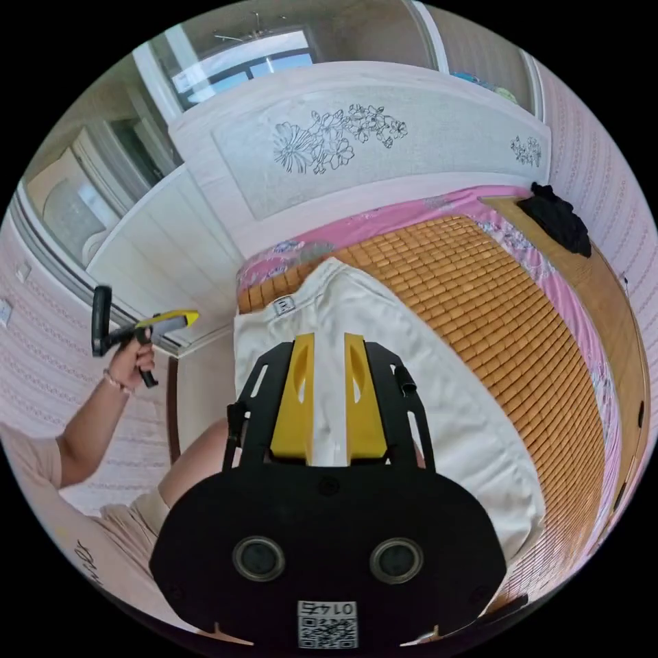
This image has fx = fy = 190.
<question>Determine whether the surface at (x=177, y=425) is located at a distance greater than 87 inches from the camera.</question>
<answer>no</answer>
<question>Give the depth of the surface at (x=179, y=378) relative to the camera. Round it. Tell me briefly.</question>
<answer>About 47 inches.</answer>
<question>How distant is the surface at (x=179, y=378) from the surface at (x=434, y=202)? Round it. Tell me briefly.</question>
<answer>About 72 inches, straight-line.</answer>
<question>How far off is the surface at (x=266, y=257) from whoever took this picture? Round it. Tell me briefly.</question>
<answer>That's 21 inches.</answer>
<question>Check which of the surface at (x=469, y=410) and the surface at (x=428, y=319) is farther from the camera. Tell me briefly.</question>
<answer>The surface at (x=428, y=319) is farther.</answer>
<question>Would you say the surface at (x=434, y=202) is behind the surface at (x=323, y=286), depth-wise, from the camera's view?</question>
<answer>yes</answer>
